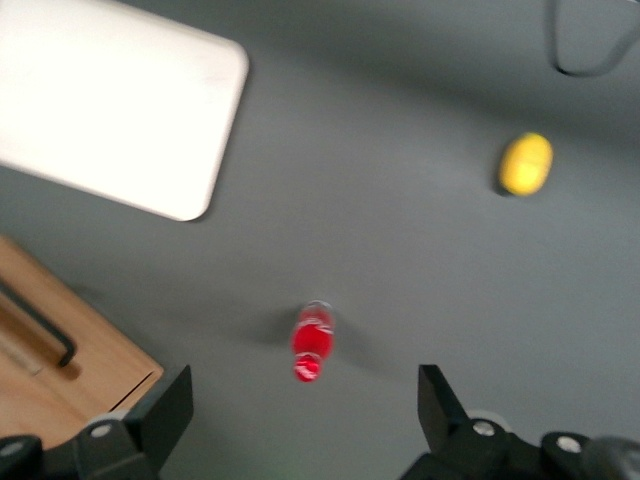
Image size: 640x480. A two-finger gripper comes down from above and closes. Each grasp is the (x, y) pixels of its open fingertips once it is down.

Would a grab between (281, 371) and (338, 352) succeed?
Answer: Yes

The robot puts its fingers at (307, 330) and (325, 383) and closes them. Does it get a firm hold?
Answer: Yes

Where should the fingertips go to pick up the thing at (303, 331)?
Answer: [[286, 354], [331, 357]]

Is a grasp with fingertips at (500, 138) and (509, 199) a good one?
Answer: No

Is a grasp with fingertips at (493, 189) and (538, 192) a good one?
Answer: Yes

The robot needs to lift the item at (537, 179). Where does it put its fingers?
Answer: [[518, 134], [527, 195]]

